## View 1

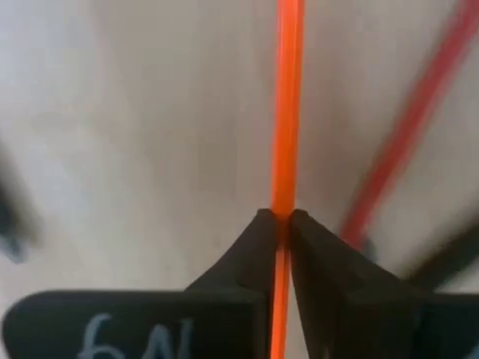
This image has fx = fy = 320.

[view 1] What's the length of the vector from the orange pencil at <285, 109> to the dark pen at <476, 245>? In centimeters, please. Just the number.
8.0

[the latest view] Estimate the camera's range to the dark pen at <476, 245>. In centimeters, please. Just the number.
10.6

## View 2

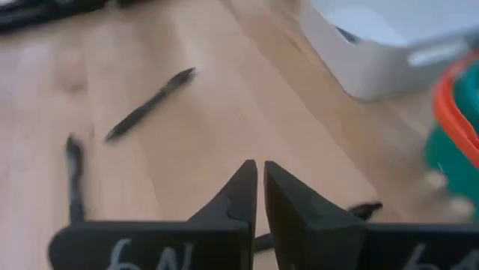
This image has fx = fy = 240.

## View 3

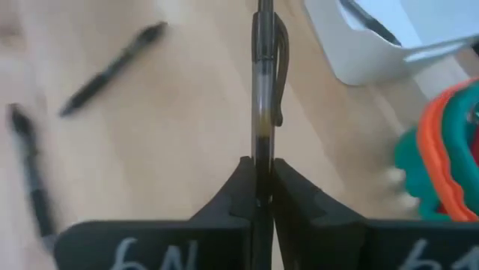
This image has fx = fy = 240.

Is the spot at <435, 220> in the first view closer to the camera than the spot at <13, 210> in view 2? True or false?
true

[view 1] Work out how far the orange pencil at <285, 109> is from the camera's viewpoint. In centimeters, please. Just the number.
9.8

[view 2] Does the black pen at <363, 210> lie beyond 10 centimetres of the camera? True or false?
true

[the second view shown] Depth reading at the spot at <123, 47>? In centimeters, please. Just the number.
36.3

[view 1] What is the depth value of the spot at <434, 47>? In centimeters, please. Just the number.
9.0

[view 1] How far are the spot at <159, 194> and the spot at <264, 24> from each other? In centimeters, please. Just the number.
6.7

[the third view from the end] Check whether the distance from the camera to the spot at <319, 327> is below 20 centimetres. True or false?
true

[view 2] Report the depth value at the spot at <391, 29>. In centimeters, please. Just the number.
34.0

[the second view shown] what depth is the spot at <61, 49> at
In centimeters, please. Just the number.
37.0

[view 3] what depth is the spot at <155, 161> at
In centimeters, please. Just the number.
22.2

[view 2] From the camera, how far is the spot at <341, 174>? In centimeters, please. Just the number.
22.8

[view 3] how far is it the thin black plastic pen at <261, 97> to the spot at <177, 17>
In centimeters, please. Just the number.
22.3

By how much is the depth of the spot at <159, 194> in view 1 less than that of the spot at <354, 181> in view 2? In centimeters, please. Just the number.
10.5

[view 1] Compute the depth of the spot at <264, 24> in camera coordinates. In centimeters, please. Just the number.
9.5

